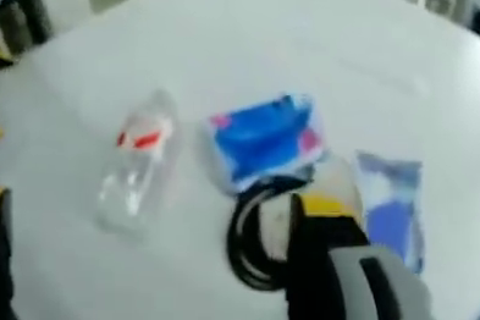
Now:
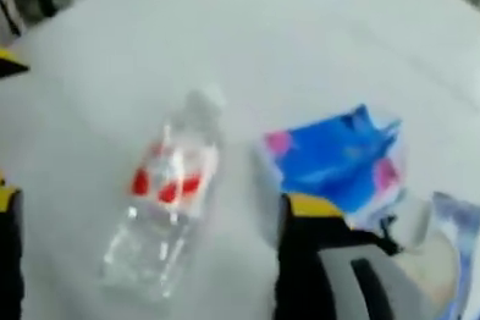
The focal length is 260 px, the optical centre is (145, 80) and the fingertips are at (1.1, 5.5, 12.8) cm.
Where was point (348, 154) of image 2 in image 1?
[273, 126]
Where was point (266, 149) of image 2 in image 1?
[211, 126]
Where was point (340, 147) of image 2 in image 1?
[268, 122]
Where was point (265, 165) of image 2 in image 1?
[210, 136]
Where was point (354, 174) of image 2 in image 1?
[279, 139]
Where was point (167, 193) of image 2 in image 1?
[139, 157]
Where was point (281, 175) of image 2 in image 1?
[222, 142]
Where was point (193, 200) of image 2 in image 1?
[158, 161]
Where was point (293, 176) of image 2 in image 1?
[231, 142]
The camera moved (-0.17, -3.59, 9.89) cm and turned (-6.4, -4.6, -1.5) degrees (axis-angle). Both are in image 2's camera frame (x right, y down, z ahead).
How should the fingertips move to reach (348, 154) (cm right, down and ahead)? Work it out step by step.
Match in image 1: (273, 126)
Lens distortion: too large to triangulate
Depth ~ 15.5 cm
Right of the camera ~ 16.3 cm
Down from the camera ~ 5.9 cm
From the fingertips = (right, down, depth) - fingertips = (16.3, 5.9, 15.5) - (1.1, 5.5, 12.8) = (15.2, 0.4, 2.7) cm
Is that point where the fingertips would close? no
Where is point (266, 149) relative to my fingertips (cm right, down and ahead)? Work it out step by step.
Match in image 1: (211, 126)
Lens distortion: too large to triangulate
Depth ~ 19.2 cm
Right of the camera ~ 10.0 cm
Down from the camera ~ 5.7 cm
From the fingertips = (right, down, depth) - fingertips = (10.0, 5.7, 19.2) - (1.1, 5.5, 12.8) = (8.9, 0.2, 6.4) cm
Is that point where the fingertips would close? no
